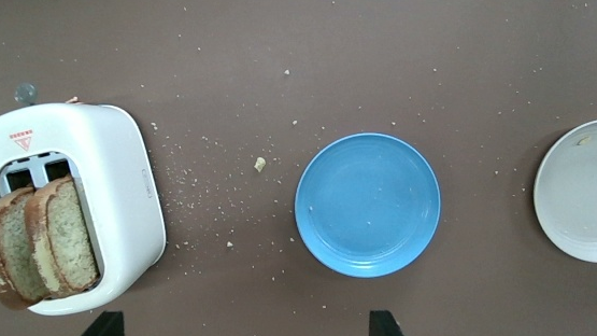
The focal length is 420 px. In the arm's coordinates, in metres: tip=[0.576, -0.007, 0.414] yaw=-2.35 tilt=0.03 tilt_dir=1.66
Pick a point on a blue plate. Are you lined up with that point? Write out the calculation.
Blue plate: pixel (368, 199)
Going straight down, the gripper lands at: (272, 174)
Error right in the picture ≈ 0.131 m
Error up in the picture ≈ -0.038 m
Picture right, in the arm's axes = (cos(yaw), sin(yaw)) = (cos(-2.35), sin(-2.35)) = (-0.703, -0.711)
Picture up, in the arm's axes = (-sin(yaw), cos(yaw)) = (0.711, -0.703)
Move = error right × picture right + error up × picture up = 0.131 × (-0.703, -0.711) + (-0.038) × (0.711, -0.703) = (-0.119, -0.066) m
Target = tip + move = (0.576, -0.007) + (-0.119, -0.066) = (0.457, -0.073) m
Distance to move = √((-0.119)² + (-0.066)²) = 0.136 m
Lined up (within 0.02 m)? 0.136 ≥ 0.02, so no
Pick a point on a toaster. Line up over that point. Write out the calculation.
Toaster: pixel (36, 145)
Going straight down, the gripper lands at: (272, 174)
Error right in the picture ≈ -0.236 m
Error up in the picture ≈ 0.057 m
Picture right, in the arm's axes = (cos(yaw), sin(yaw)) = (cos(-2.35), sin(-2.35)) = (-0.703, -0.711)
Picture up, in the arm's axes = (-sin(yaw), cos(yaw)) = (0.711, -0.703)
Move = error right × picture right + error up × picture up = -0.236 × (-0.703, -0.711) + 0.057 × (0.711, -0.703) = (0.206, 0.128) m
Target = tip + move = (0.576, -0.007) + (0.206, 0.128) = (0.782, 0.121) m
Distance to move = √(0.206² + 0.128²) = 0.243 m
Already lined up (within 0.02 m)? 0.243 ≥ 0.02, so no
